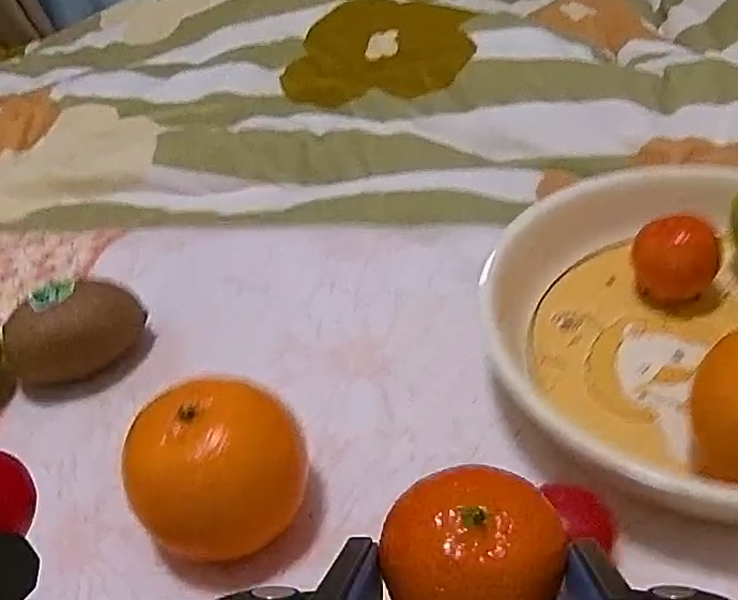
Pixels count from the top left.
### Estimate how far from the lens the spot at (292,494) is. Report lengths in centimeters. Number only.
23.8

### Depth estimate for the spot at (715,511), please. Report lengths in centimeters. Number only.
21.6

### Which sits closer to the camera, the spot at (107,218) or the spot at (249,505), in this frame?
spot at (249,505)

